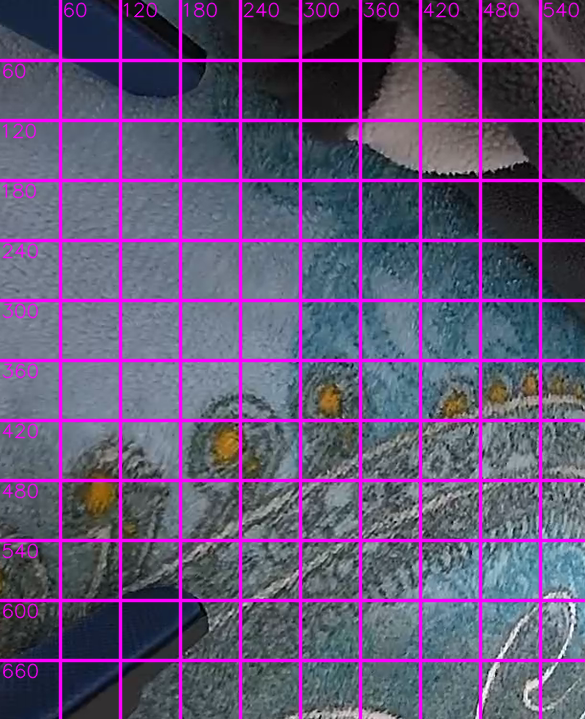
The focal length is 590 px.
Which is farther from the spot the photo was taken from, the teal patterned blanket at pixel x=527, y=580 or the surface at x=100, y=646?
the teal patterned blanket at pixel x=527, y=580
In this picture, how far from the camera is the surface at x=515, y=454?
15.8 centimetres
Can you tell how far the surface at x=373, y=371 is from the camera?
13.3 centimetres
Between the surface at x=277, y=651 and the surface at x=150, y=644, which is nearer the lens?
the surface at x=150, y=644
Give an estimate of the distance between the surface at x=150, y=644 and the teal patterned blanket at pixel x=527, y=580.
12.3 centimetres
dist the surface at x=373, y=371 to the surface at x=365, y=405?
0.8 centimetres
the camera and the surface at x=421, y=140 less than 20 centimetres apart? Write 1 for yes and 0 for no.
1
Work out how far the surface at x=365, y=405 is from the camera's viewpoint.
13.1 centimetres
